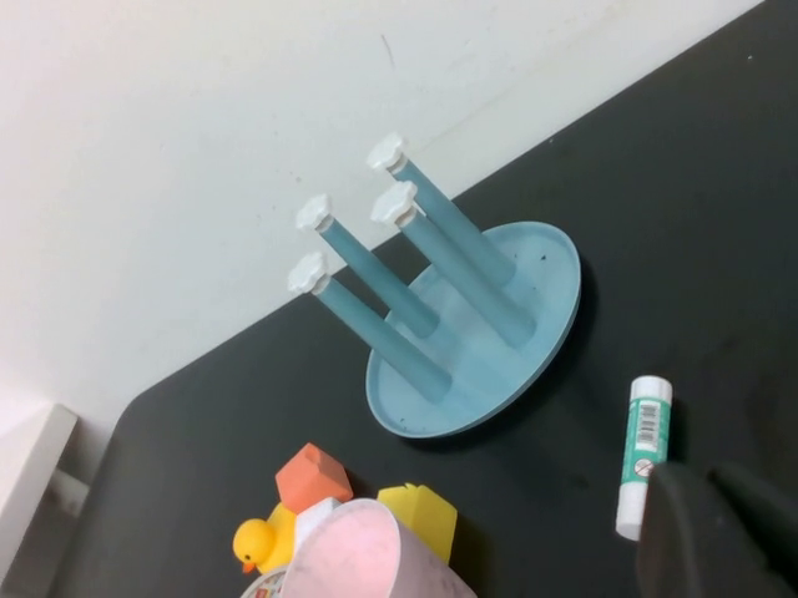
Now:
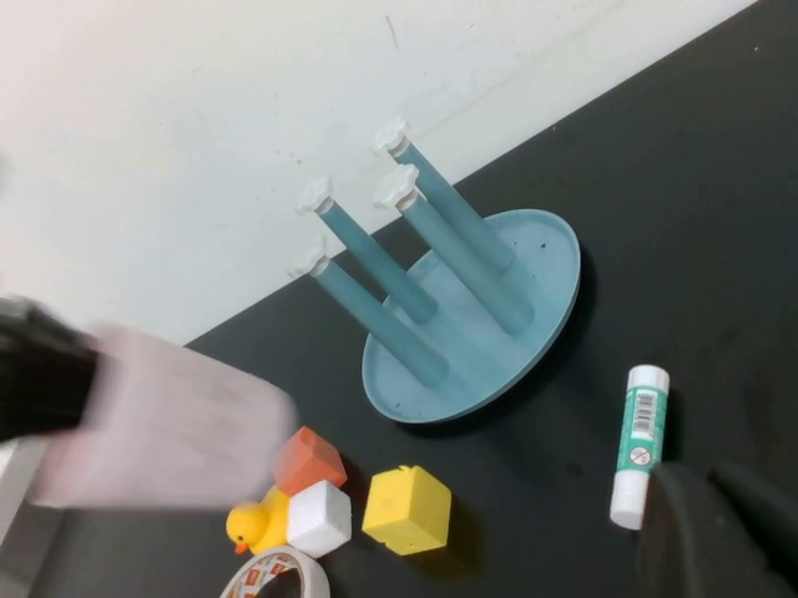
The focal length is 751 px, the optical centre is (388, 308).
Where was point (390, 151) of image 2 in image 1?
[388, 168]
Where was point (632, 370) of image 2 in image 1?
[635, 381]
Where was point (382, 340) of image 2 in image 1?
[384, 356]
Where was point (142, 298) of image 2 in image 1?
[146, 318]
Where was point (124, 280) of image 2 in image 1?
[127, 301]
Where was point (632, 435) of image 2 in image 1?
[636, 447]
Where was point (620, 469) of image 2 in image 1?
[625, 481]
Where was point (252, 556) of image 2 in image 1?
[259, 575]
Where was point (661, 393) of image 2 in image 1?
[664, 403]
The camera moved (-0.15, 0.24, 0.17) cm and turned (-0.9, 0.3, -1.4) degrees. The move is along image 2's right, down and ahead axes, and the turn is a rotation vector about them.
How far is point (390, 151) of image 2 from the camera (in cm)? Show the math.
Match in image 1: (388, 168)
Lens distortion: small
Corrected for the turn = (388, 168) rotated by (0.9, -0.3, 1.4) degrees = (388, 156)
Disparity in y = 156 − 151 = 5 px, too small to triangulate
Depth ≈ 45.6 cm
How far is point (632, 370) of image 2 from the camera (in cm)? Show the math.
Match in image 1: (635, 381)
Lens distortion: small
Corrected for the turn = (635, 381) rotated by (0.9, -0.3, 1.4) degrees = (629, 375)
Disparity in y = 375 − 370 = 5 px, too small to triangulate
Depth ≈ 36.8 cm
